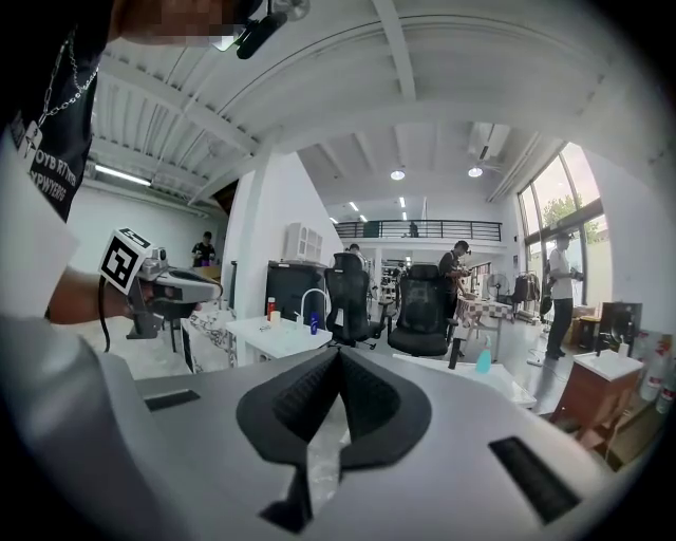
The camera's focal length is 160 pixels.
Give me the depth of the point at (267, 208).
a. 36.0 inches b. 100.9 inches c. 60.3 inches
c
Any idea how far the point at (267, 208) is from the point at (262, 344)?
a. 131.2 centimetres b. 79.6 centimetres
a
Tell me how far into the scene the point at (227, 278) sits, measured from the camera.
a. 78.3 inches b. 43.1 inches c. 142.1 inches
a
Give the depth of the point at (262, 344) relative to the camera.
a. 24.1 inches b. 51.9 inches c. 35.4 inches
c
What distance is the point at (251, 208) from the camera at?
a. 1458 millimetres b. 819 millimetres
a
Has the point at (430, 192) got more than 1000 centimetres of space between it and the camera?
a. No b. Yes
a
